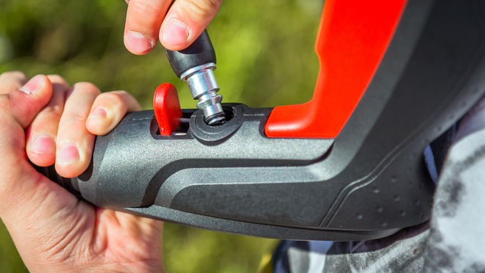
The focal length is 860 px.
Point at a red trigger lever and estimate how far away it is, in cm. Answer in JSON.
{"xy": [167, 108], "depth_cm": 41.5}
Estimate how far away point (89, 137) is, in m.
0.439
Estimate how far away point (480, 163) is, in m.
0.352
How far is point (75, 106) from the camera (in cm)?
46.6
